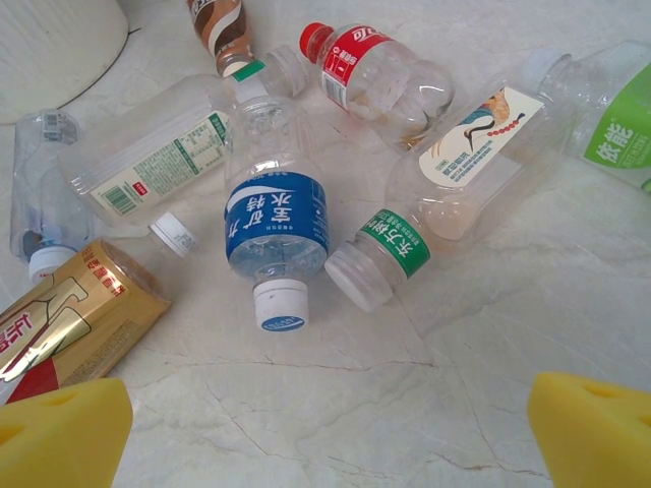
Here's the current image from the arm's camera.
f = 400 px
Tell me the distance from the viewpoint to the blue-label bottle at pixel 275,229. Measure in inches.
Maybe 9 in.

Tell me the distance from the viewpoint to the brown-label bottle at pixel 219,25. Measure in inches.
Maybe 15 in.

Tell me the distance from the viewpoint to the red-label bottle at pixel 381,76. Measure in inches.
Maybe 11 in.

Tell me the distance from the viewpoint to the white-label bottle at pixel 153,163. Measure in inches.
Maybe 12 in.

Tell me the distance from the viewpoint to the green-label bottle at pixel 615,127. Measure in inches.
Maybe 9 in.

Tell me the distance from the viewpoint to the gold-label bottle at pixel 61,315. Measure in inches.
Maybe 9 in.

